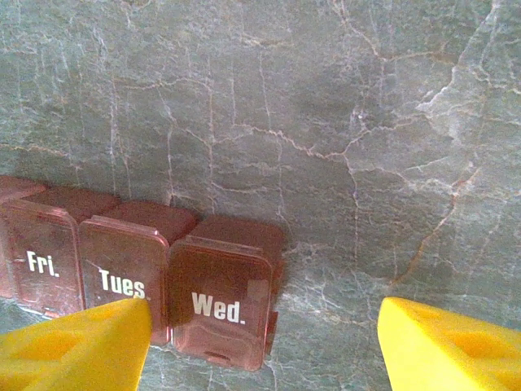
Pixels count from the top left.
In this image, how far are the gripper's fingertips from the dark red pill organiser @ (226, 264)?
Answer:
Around 23 millimetres to the dark red pill organiser @ (226, 264).
